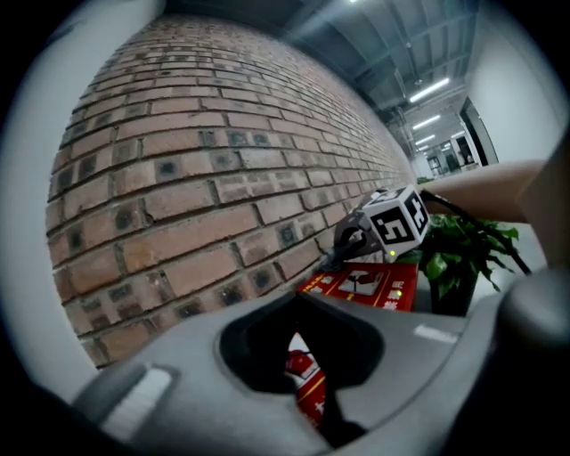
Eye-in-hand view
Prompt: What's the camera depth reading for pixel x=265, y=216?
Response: Around 0.263 m.

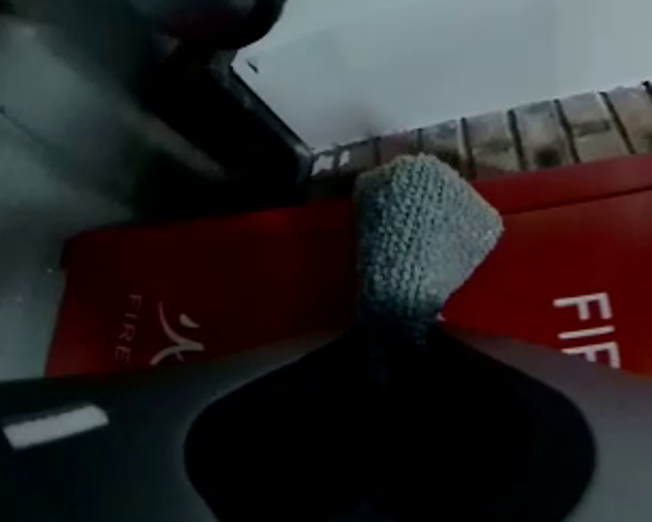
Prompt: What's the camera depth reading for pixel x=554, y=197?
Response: Around 0.103 m.

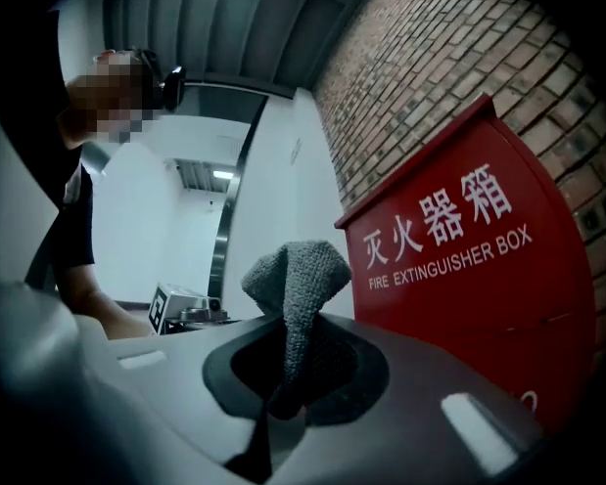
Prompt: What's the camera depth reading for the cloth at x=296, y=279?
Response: Around 0.104 m.

